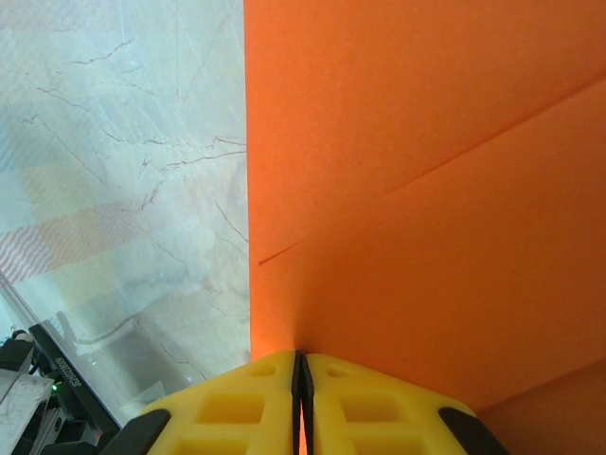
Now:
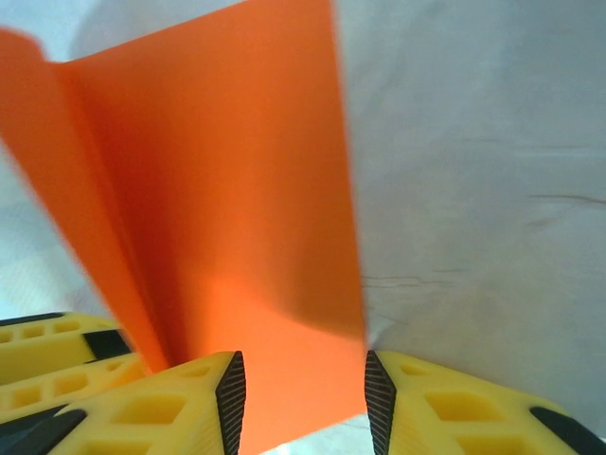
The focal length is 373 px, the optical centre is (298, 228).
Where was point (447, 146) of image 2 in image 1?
out of view
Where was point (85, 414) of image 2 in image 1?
on the gripper
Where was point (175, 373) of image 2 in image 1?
on the gripper
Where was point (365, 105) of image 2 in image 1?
out of view
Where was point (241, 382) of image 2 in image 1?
on the gripper
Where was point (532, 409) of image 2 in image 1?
on the gripper
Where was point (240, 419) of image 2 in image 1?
on the gripper
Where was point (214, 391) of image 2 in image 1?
on the gripper
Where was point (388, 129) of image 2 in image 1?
out of view
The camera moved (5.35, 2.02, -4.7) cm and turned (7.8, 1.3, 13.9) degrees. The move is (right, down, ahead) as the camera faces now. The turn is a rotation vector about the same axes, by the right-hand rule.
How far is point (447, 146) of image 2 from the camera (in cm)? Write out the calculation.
In image 1: out of view, so can't triangulate
Depth by eye ≈ 6.3 cm
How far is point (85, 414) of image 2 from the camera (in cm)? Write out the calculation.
In image 1: it moves with the camera, so can't triangulate
Depth by eye ≈ 6.1 cm
